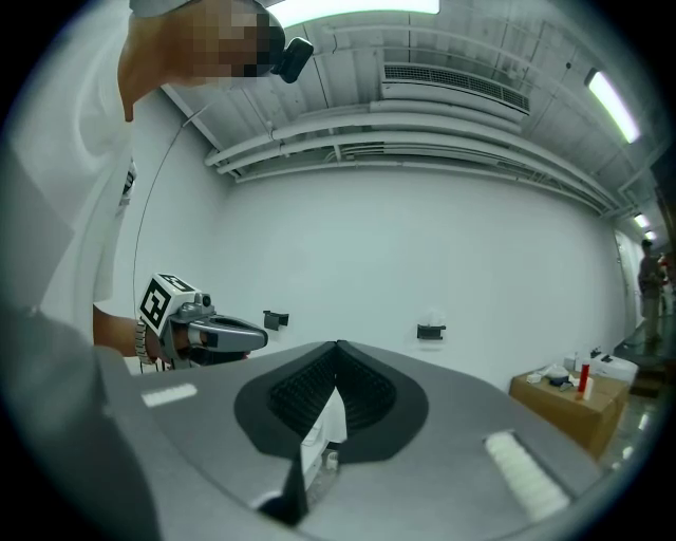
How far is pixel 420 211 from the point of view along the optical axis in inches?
50.58

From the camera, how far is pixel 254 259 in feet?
4.861

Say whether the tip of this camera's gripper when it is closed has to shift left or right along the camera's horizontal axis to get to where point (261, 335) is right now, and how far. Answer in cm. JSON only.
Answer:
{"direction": "left", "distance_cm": 9.8}

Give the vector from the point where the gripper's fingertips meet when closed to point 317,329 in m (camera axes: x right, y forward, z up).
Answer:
(-0.168, 1.094, -0.436)

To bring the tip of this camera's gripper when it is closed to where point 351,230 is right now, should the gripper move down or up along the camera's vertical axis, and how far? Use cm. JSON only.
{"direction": "up", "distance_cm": 36.6}

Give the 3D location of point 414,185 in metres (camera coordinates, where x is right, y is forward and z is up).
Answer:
(0.724, 1.362, 0.789)

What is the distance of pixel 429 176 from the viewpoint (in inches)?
53.50

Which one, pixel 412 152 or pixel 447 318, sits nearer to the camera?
pixel 447 318

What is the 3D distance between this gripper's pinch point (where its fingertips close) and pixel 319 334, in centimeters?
118.9

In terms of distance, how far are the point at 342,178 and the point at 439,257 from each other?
1.205 meters

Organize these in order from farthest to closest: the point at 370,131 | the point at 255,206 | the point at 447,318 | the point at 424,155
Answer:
the point at 255,206 > the point at 424,155 > the point at 370,131 > the point at 447,318

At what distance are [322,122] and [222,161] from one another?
139.6 cm

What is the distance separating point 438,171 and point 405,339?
1646mm

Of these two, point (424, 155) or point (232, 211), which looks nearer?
point (424, 155)

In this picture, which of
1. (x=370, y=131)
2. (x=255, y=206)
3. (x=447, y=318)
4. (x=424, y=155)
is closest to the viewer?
(x=447, y=318)

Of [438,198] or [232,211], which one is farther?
[232,211]

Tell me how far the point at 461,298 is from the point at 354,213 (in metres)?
1.134

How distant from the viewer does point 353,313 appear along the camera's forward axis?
3.875ft

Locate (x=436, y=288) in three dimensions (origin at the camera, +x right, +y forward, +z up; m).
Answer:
(0.742, 1.105, -0.168)

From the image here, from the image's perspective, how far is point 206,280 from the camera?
155.7cm

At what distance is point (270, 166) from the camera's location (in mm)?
1827

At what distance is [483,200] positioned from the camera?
119.7 centimetres

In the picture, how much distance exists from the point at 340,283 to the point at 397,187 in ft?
3.463

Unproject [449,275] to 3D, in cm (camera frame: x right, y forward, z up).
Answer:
(86.2, 111.0, -6.5)

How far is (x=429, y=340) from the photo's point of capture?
1.020m

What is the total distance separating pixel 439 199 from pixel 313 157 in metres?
1.501

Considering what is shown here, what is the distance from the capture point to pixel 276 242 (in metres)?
1.476
